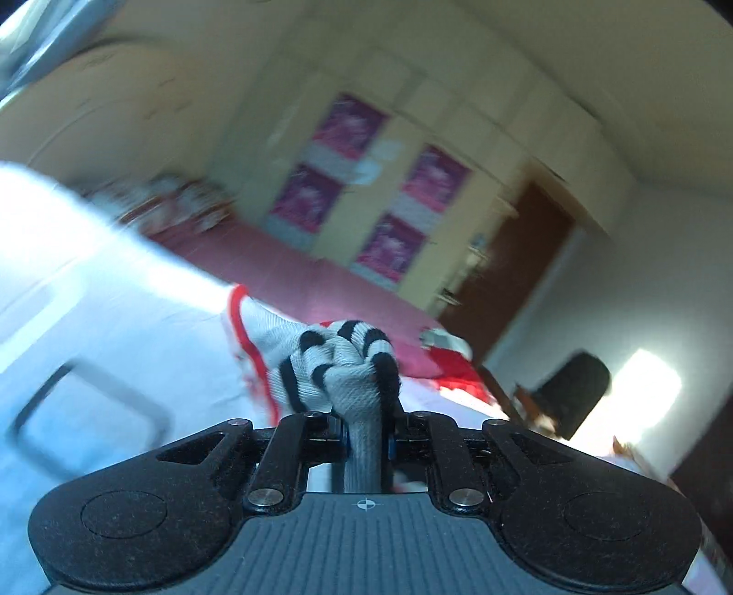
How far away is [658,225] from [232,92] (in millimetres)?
3807

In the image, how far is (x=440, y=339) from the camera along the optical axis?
174.8 centimetres

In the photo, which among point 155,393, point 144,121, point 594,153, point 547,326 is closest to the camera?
point 155,393

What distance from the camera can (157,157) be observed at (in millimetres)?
1406

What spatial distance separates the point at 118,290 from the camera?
12.61 inches

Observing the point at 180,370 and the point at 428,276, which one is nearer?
the point at 180,370

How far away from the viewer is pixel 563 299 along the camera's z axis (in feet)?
10.55

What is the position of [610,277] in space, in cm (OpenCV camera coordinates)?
(235.1, -39.7, 274.2)

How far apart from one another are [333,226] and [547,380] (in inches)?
91.64

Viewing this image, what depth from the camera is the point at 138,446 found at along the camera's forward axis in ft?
0.66

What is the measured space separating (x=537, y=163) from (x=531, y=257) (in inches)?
43.33

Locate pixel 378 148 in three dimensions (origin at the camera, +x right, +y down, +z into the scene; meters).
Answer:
(0.074, -1.297, 2.431)

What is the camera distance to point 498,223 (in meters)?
3.19

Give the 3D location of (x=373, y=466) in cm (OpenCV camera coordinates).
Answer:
(0.1, 4.6, 10.1)

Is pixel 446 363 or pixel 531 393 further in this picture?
pixel 531 393

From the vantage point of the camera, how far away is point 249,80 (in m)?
1.97

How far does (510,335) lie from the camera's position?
3.73 m

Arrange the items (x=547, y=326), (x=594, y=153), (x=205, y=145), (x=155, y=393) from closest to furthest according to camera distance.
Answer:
1. (x=155, y=393)
2. (x=205, y=145)
3. (x=594, y=153)
4. (x=547, y=326)

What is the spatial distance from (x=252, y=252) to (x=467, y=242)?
1.89m

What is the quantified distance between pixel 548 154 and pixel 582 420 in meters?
2.33

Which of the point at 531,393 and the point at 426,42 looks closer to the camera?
the point at 426,42

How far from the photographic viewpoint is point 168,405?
249mm

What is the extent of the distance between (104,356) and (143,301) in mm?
112
